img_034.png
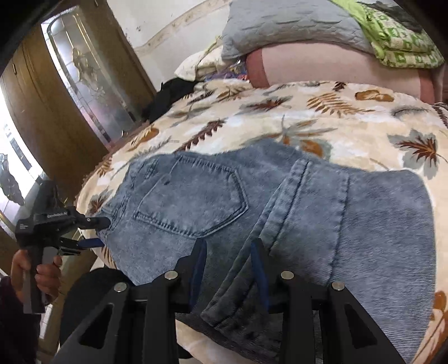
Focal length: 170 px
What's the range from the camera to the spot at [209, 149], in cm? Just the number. 32.2
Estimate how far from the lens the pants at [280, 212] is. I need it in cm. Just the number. 15.5
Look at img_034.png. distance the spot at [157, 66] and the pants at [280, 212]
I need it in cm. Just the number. 145.1
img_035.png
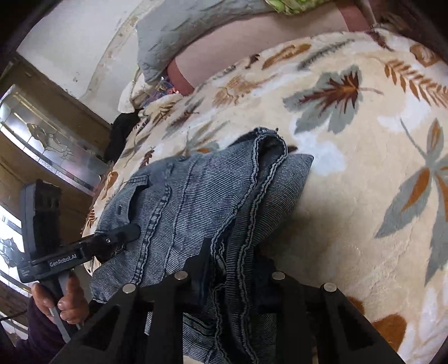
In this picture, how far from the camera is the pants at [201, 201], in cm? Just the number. 13.5
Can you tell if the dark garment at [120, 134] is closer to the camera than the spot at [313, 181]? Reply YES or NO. NO
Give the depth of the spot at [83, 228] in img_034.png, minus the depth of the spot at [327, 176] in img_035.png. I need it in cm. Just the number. 5.2
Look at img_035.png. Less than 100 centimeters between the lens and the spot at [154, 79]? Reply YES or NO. YES
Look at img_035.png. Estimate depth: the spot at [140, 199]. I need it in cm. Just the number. 18.2
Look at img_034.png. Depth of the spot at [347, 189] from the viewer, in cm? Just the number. 14.7
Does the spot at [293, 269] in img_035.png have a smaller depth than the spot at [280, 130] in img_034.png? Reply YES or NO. YES
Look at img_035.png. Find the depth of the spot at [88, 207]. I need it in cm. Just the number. 94.8
